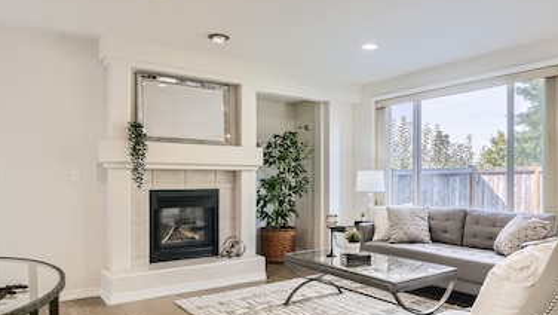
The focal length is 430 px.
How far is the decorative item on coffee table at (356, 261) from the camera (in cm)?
357.4
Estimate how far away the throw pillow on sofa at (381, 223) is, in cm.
475.8
